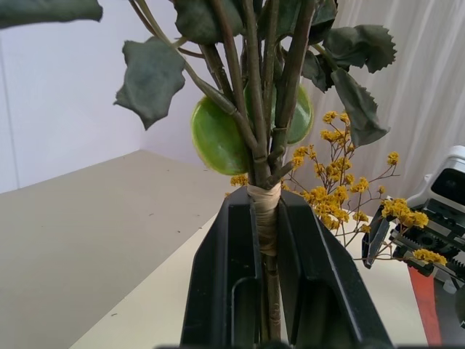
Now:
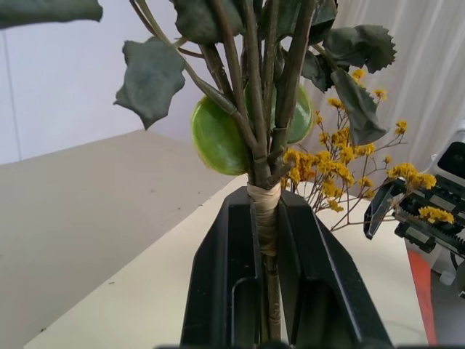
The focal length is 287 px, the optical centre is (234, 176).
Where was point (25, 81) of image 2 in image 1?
[24, 110]
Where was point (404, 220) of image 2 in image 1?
[401, 244]
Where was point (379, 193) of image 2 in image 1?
[375, 218]
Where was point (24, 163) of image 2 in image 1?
[23, 190]
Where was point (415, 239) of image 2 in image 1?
[414, 263]
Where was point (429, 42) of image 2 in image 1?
[417, 55]
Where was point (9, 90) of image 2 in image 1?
[8, 120]
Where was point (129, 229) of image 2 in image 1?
[130, 256]
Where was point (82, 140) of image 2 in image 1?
[80, 164]
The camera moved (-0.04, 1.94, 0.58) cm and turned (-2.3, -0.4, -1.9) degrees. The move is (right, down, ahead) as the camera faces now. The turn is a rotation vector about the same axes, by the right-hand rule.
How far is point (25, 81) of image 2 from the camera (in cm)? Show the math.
In image 1: (24, 110)
Lens distortion: too large to triangulate
Depth by eye ≈ 54.2 cm
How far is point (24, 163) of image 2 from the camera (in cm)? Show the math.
In image 1: (23, 190)
Lens distortion: too large to triangulate
Depth by eye ≈ 59.7 cm
